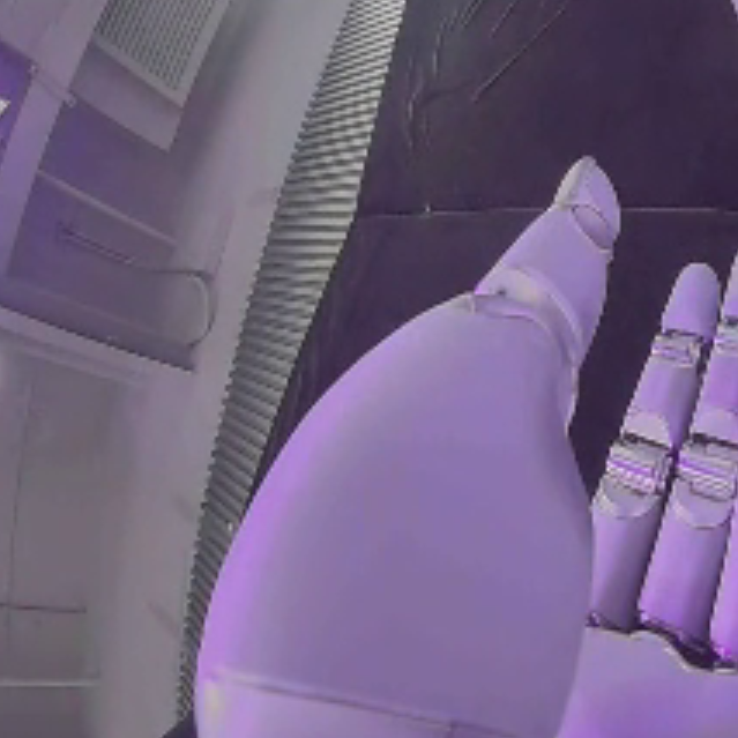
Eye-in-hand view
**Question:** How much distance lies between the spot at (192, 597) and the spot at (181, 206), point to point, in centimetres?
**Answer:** 118.5 cm

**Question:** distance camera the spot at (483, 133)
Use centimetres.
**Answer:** 95.3 cm

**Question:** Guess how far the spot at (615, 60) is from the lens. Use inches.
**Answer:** 28.2 in

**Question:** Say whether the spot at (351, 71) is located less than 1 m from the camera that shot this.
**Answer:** no

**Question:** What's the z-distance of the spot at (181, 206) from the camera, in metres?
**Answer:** 1.911 m

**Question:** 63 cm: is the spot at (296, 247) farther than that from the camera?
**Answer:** yes

